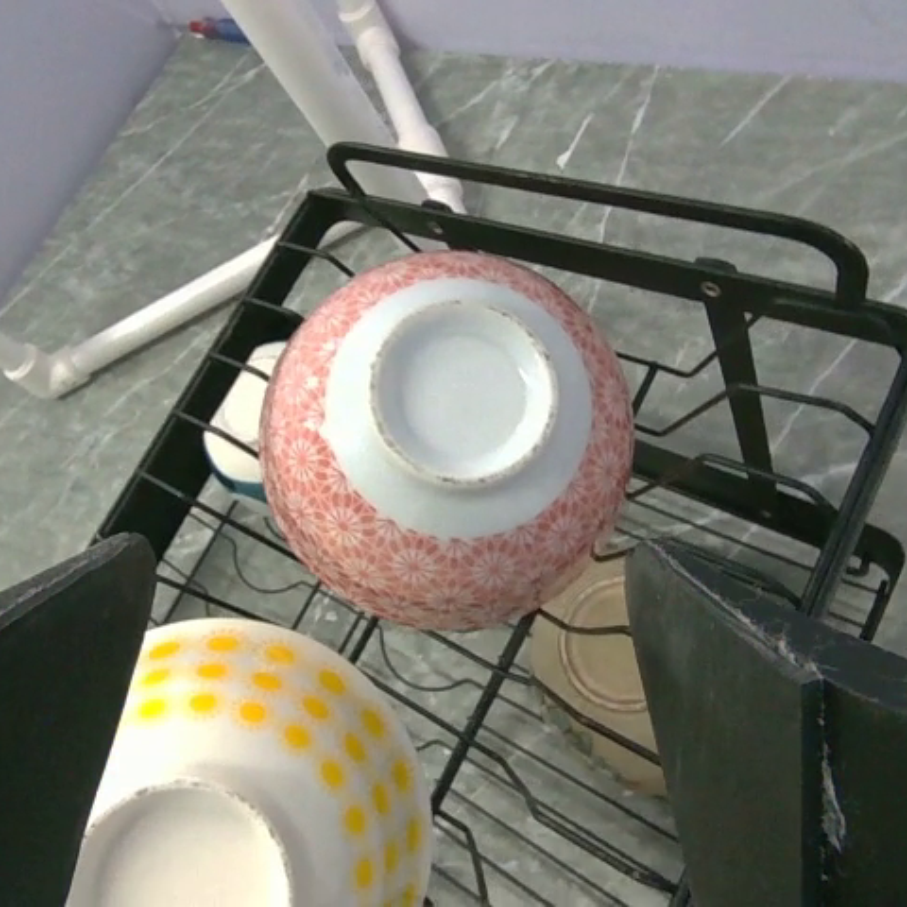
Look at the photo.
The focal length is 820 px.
Edge to edge, the pink-patterned bowl spans 10.1 cm.
From the viewpoint of this photo, the dish rack is 41.1 cm away.
